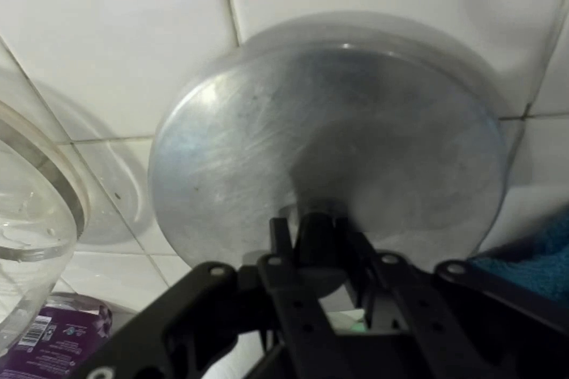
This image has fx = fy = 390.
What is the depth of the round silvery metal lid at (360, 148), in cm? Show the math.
Physical size ~ 13.9 cm
Edges: (153, 146), (505, 151)
Apparent size = sqrt((505 - 153)**2 + (151 - 146)**2) = 352 px
Distance = focal length * physical size / apparent size = 390 * 13.9 / 352 = 15.4 cm
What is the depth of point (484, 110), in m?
0.139
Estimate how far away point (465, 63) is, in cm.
14.7
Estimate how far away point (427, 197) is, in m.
0.162
